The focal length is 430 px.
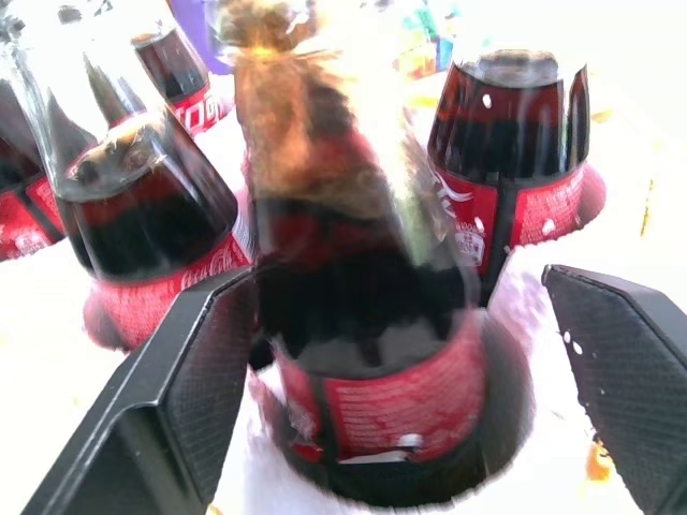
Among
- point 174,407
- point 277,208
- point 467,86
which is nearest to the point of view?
point 174,407

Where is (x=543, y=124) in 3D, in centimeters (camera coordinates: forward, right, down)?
(13.1, 6.4, -4.1)

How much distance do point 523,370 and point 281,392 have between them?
0.06 metres

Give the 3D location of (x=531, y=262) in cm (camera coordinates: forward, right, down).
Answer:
(12.6, 5.8, 0.2)

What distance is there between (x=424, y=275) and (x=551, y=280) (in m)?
0.03

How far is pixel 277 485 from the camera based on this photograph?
0.317 feet

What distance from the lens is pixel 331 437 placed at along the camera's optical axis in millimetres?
100

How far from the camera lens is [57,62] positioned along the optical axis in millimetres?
104

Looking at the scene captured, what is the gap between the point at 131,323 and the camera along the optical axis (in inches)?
5.18

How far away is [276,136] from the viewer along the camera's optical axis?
0.248 feet

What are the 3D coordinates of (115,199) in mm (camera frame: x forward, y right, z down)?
(114, -60, -16)

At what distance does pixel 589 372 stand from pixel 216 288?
0.08 meters

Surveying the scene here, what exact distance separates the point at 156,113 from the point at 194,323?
75mm

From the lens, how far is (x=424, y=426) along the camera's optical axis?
9.9 cm

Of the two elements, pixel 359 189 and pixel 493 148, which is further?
pixel 493 148

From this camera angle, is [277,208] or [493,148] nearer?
[277,208]

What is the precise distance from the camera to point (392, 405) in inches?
3.73

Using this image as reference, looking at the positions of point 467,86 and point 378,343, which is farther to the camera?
point 467,86

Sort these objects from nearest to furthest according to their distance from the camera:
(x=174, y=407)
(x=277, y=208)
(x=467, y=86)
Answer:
(x=174, y=407) < (x=277, y=208) < (x=467, y=86)

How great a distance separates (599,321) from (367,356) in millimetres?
46

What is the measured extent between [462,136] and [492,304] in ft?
0.18

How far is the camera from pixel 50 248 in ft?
0.57

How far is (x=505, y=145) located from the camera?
5.24 inches
